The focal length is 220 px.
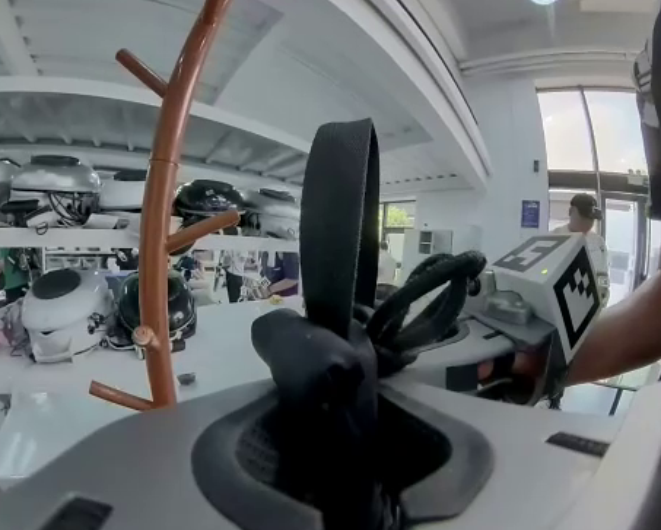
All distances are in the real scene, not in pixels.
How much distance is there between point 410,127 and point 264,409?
10.621ft

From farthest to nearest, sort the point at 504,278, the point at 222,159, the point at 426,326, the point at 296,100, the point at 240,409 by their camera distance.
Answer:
1. the point at 296,100
2. the point at 222,159
3. the point at 504,278
4. the point at 426,326
5. the point at 240,409

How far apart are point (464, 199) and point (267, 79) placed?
3.934m

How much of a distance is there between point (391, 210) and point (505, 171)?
262.8cm

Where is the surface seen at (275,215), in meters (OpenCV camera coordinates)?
(-0.259, -0.232, 1.003)

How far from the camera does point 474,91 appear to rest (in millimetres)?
3344

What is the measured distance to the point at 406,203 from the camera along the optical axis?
4.894 m

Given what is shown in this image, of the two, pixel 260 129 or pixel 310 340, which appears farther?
pixel 260 129

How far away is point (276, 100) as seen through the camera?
2.045 meters

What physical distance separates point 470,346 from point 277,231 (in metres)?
0.848

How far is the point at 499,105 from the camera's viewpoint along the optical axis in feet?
10.162

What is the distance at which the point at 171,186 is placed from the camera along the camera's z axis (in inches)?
8.51

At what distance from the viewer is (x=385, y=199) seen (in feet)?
16.629

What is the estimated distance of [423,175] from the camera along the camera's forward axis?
4.308 metres

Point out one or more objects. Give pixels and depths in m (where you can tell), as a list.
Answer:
- backpack strap [331, 218]: 0.088 m
- helmets [60, 311]
- coat rack [171, 189]: 0.216 m

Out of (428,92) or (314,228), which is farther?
(428,92)

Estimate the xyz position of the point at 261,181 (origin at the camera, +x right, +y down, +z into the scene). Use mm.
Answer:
(-480, -581, 1456)

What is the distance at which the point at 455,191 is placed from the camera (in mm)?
3960
